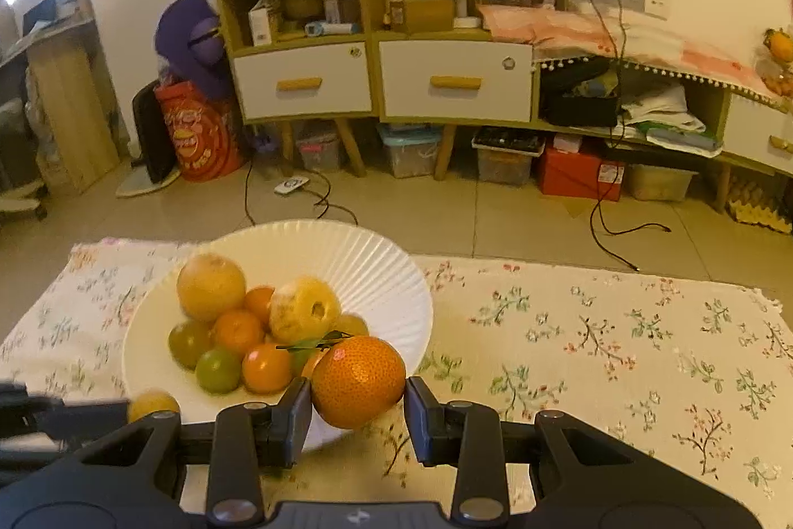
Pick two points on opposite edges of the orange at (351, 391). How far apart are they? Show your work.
True span ~ 3.3 cm
Edges: (333, 426), (380, 339)
Span in the image = sqrt((380 - 333)**2 + (426 - 339)**2) = 99 px
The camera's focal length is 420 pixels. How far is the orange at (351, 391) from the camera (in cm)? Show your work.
Distance = focal length * true span / span in the image = 420 * 3.3 / 99 = 14.0 cm
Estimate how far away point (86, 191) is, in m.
1.482
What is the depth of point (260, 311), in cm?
28.8
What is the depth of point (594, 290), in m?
0.300
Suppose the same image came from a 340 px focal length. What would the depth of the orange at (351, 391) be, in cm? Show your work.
Distance = focal length * true span / span in the image = 340 * 3.3 / 99 = 11.3 cm
